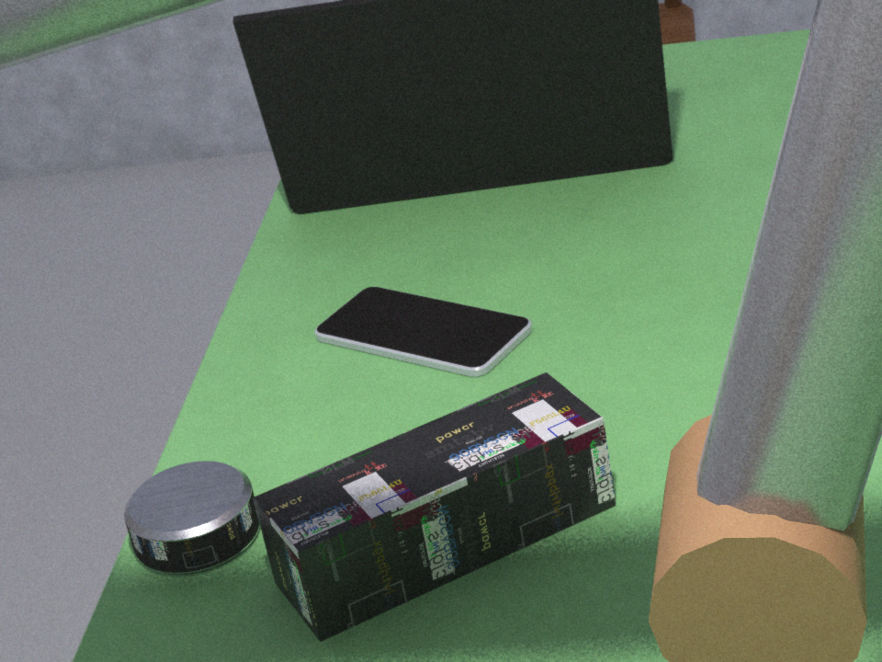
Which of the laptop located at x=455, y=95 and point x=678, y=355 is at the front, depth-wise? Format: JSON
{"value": "point x=678, y=355"}
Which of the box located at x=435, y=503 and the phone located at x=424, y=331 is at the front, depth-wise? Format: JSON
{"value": "box"}
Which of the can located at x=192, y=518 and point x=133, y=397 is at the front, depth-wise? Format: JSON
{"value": "can located at x=192, y=518"}
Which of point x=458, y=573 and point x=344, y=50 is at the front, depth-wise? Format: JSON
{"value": "point x=458, y=573"}
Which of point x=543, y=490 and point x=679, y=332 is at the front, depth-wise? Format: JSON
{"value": "point x=543, y=490"}
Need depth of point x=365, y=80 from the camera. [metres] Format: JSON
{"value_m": 1.49}
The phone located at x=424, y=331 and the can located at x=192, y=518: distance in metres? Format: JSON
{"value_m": 0.28}
